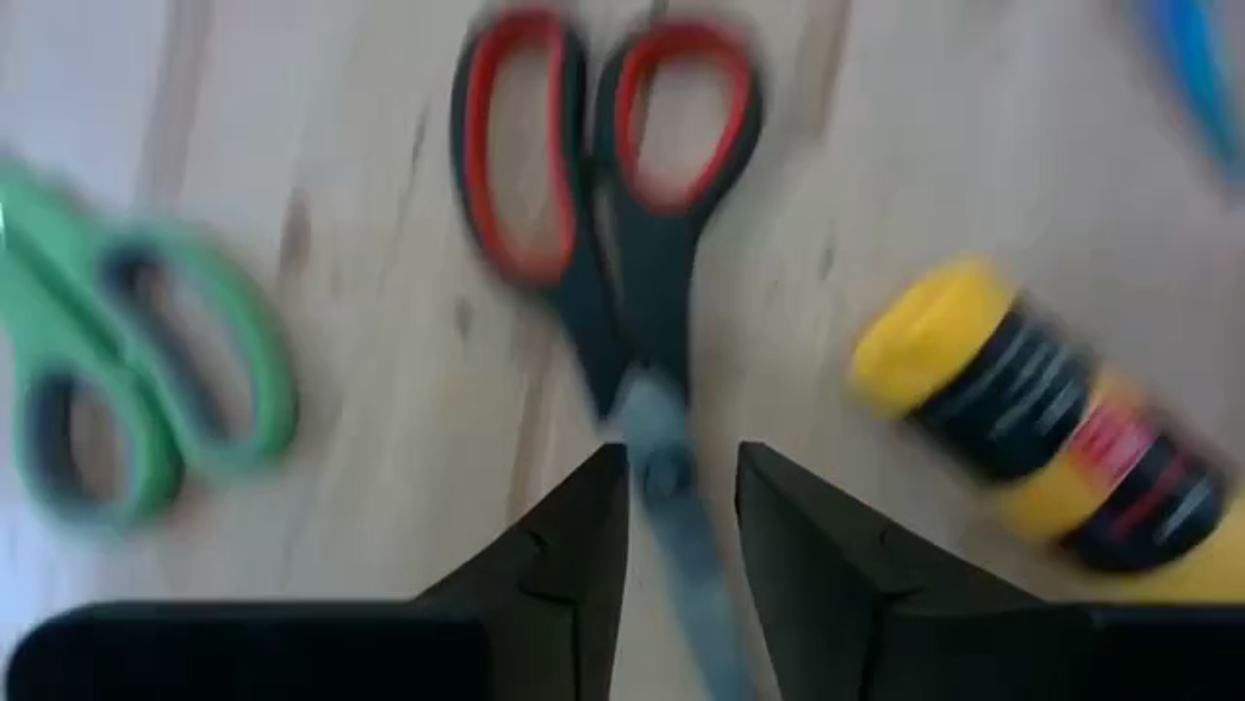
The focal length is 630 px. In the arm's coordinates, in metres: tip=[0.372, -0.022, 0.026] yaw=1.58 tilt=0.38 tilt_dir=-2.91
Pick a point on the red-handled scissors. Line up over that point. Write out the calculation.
Red-handled scissors: pixel (625, 320)
Spot straight below the gripper: (686, 444)
Gap right in the picture ≈ -0.015 m
Gap up in the picture ≈ 0.028 m
Picture right, in the arm's axes = (cos(yaw), sin(yaw)) = (cos(1.58), sin(1.58)) = (-0.009, 1.000)
Picture up, in the arm's axes = (-sin(yaw), cos(yaw)) = (-1.000, -0.009)
Move = gap right × picture right + gap up × picture up = -0.015 × (-0.009, 1.000) + 0.028 × (-1.000, -0.009) = (-0.028, -0.015) m
New position = tip + move = (0.372, -0.022) + (-0.028, -0.015) = (0.344, -0.037) m
Length of the move = √((-0.028)² + (-0.015)²) = 0.032 m
Lined up to begin with (within 0.02 m)? 0.032 ≥ 0.02, so no
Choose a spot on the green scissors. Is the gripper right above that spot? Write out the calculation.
Green scissors: pixel (92, 341)
Spot straight below the gripper: (686, 444)
Gap right in the picture ≈ -0.147 m
Gap up in the picture ≈ 0.023 m
Picture right, in the arm's axes = (cos(yaw), sin(yaw)) = (cos(1.58), sin(1.58)) = (-0.009, 1.000)
Picture up, in the arm's axes = (-sin(yaw), cos(yaw)) = (-1.000, -0.009)
Move = gap right × picture right + gap up × picture up = -0.147 × (-0.009, 1.000) + 0.023 × (-1.000, -0.009) = (-0.022, -0.147) m
New position = tip + move = (0.372, -0.022) + (-0.022, -0.147) = (0.350, -0.169) m
Length of the move = √((-0.022)² + (-0.147)²) = 0.149 m
Lined up (within 0.02 m)? 0.149 ≥ 0.02, so no
